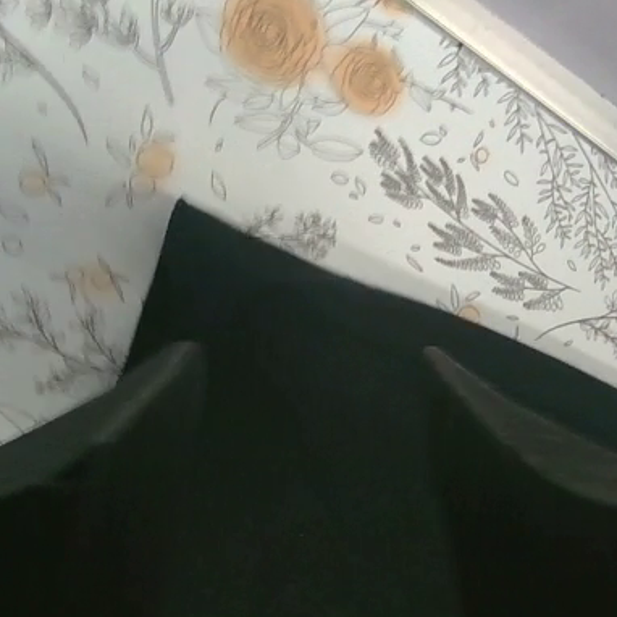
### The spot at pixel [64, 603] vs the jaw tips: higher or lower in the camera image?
lower

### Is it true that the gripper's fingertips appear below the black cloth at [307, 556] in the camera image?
no

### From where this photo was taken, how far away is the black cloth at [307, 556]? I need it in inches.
9.6in

